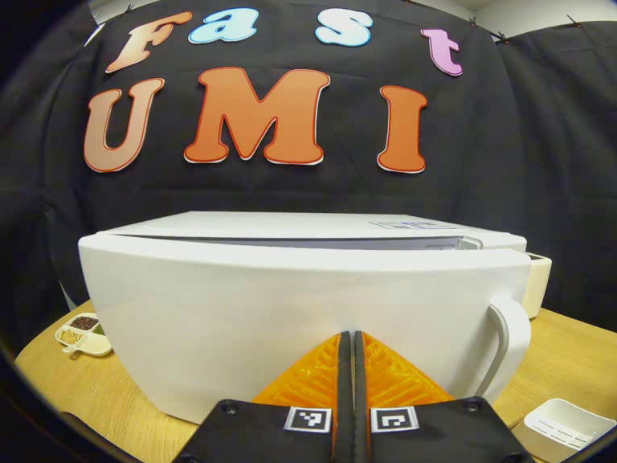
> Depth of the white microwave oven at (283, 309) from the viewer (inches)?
5.4 in
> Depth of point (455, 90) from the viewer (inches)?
25.6 in
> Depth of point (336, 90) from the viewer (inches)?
24.0 in
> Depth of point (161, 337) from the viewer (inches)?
5.6 in
